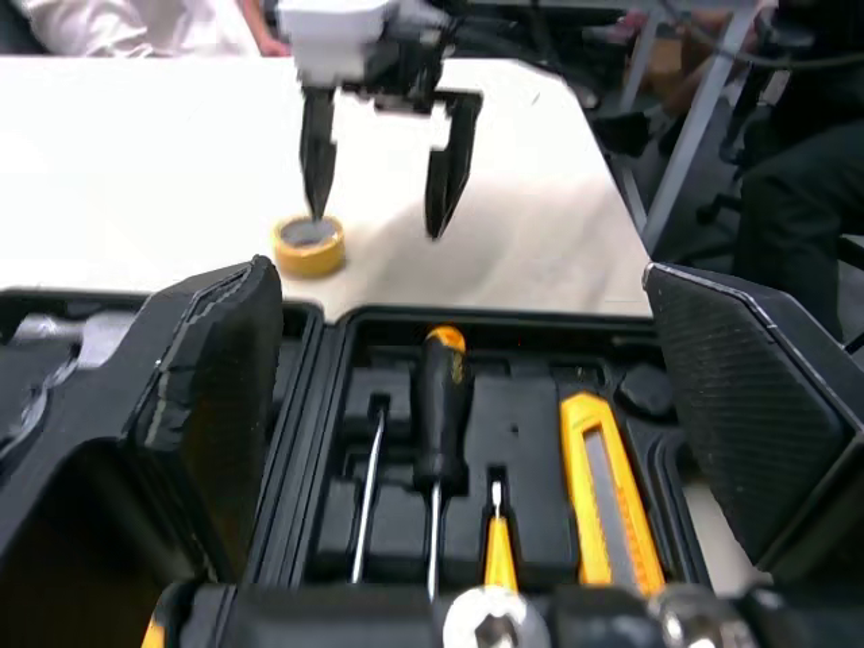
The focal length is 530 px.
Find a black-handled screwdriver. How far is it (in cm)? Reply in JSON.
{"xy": [442, 381], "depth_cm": 25.9}
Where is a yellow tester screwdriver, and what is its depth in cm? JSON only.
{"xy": [500, 554], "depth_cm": 20.1}
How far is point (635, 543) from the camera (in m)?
0.20
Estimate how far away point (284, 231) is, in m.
0.36
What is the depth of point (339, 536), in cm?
20.0
